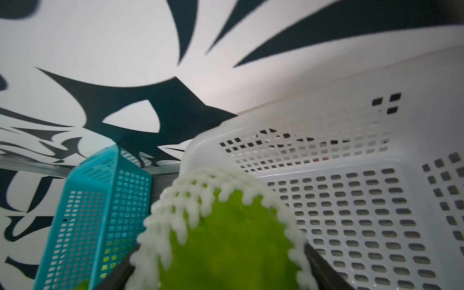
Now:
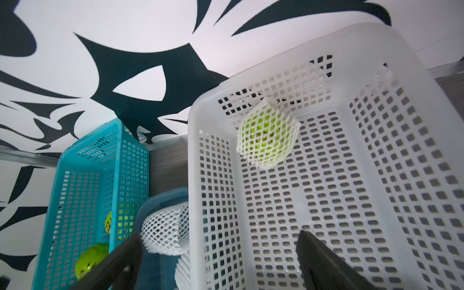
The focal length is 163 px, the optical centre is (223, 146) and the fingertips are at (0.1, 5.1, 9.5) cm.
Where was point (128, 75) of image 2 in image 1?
[113, 108]
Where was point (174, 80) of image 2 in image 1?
[166, 114]
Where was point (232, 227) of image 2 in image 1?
out of view
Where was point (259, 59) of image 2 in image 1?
[276, 96]
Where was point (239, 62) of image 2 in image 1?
[247, 97]
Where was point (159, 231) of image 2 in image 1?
out of view
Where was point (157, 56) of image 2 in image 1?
[140, 91]
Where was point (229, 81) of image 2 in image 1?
[235, 121]
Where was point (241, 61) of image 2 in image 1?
[250, 96]
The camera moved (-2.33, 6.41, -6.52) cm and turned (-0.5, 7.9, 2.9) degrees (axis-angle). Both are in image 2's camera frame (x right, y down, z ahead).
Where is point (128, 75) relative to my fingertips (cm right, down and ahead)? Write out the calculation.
In image 1: (113, 108)
Lens distortion: small
Without the rotation = (113, 108) rotated by (0.5, -7.9, -2.9) degrees = (74, 109)
Disparity in x = 74 - 128 = -54 px
Pixels from centre = 74 - 223 = -149 px
Depth = (focal length * move right - pixels from centre * move ahead) / disparity = (163 * (-2.33) - (-149) * (-6.52)) / (-54) = (-379.79 - 971.48) / (-54) = -1351.27 / (-54) = 25.0 cm
Right of the camera ≈ -14.6 cm
Down from the camera ≈ -10.2 cm
Offset = (right, down, depth) - fingertips = (-14.6, -10.2, 25.0) - (0.1, 5.1, 9.5) = (-14.7, -15.3, 15.5) cm
Between the fingers? no
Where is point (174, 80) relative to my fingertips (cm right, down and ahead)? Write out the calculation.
In image 1: (166, 114)
Lens distortion: small
Without the rotation = (166, 114) rotated by (0.5, -7.9, -2.9) degrees = (137, 114)
Disparity in x = 137 - 174 = -37 px
Pixels from centre = 137 - 223 = -86 px
Depth = (focal length * move right - pixels from centre * move ahead) / disparity = (163 * (-2.33) - (-86) * (-6.52)) / (-37) = (-379.79 - 560.72) / (-37) = -940.51 / (-37) = 25.4 cm
Right of the camera ≈ -7.7 cm
Down from the camera ≈ -9.6 cm
Offset = (right, down, depth) - fingertips = (-7.7, -9.6, 25.4) - (0.1, 5.1, 9.5) = (-7.8, -14.7, 15.9) cm
Between the fingers? no
